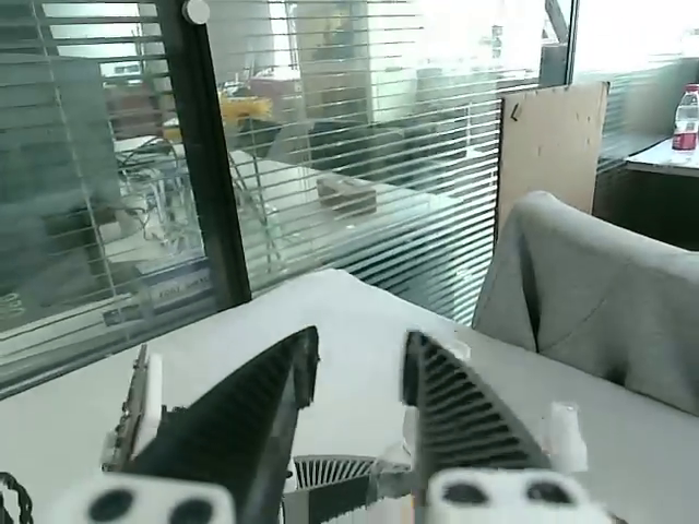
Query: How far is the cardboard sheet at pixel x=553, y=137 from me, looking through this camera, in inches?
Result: 45.6
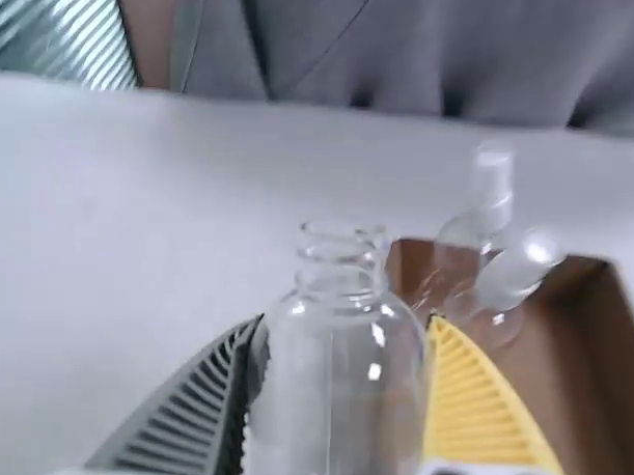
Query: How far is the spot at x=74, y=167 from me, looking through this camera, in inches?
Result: 15.6
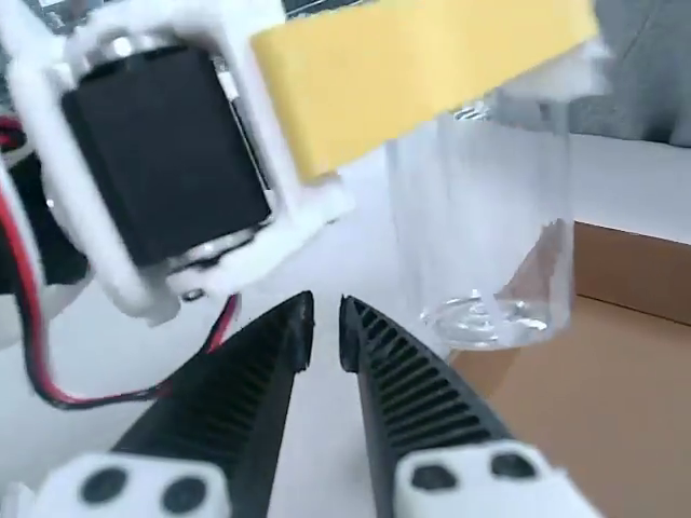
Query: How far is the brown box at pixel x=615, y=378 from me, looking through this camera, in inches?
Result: 11.1
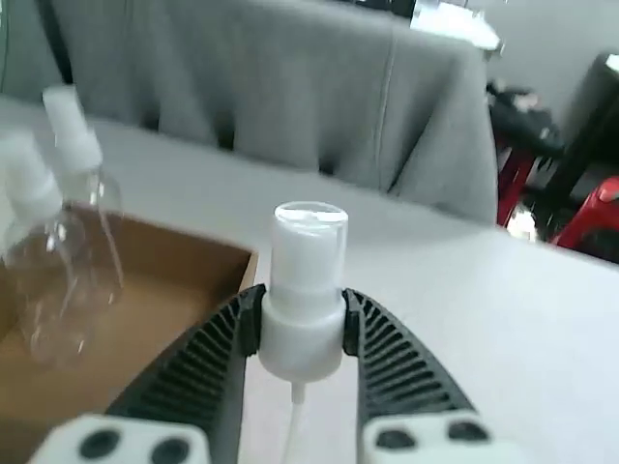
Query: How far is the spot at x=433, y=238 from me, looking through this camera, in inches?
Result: 19.2
